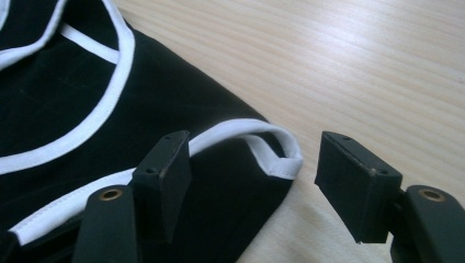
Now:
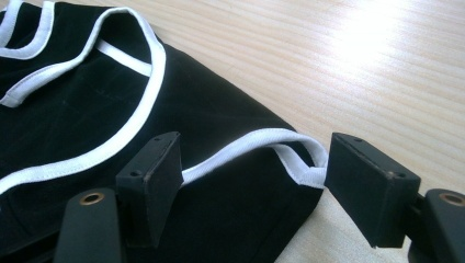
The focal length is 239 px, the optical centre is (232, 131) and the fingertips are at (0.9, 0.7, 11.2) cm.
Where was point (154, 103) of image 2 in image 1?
[120, 93]
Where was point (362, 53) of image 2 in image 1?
[336, 43]
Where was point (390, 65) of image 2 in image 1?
[363, 56]
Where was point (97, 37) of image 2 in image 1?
[59, 21]
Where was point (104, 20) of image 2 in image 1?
[67, 1]
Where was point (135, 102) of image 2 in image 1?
[100, 91]
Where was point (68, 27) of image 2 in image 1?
[26, 8]
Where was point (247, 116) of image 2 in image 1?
[218, 106]
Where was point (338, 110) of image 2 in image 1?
[310, 100]
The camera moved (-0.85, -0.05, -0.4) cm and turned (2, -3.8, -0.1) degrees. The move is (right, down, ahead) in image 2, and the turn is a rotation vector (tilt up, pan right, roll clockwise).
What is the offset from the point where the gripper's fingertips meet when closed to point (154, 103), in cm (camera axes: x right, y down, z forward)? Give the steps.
Match in image 1: (120, 93)
Lens distortion: small
With the camera's turn undone = (120, 93) rotated by (-2, 3.8, 0.1) degrees = (139, 102)
Parallax in x = 139 - 154 = -15 px
Pixels from centre = 139 - 232 = -93 px
Depth = (focal length * move right - pixels from centre * move ahead) / parallax = (239 * (-0.85) - (-93) * (-0.4)) / (-15) = (-203.15 - 37.2) / (-15) = -240.35 / (-15) = 16.0 cm
Right of the camera = (x - centre x) * depth / focal length = (154 - 232) * 16.0 / 239 = -5.2 cm
Down from the camera = (y - centre y) * depth / focal length = (103 - 131) * 16.0 / 239 = -1.9 cm
Offset = (right, down, depth) - fingertips = (-5.2, -1.9, 16.0) - (0.9, 0.7, 11.2) = (-6.1, -2.6, 4.8) cm
Would the fingertips close on that exact spot? no
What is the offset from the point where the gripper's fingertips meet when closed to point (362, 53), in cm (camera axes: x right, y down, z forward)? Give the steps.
Match in image 1: (336, 43)
Lens distortion: small
With the camera's turn undone = (336, 43) rotated by (-2, 3.8, 0.1) degrees = (354, 50)
Parallax in x = 354 - 362 = -8 px, too small to triangulate
Depth ≈ 18.2 cm
Right of the camera = (x - centre x) * depth / focal length = (362 - 232) * 18.2 / 239 = 9.9 cm
Down from the camera = (y - centre y) * depth / focal length = (53 - 131) * 18.2 / 239 = -5.9 cm
Offset = (right, down, depth) - fingertips = (9.9, -5.9, 18.2) - (0.9, 0.7, 11.2) = (9.0, -6.6, 7.0) cm
Would the fingertips close on that exact spot? no
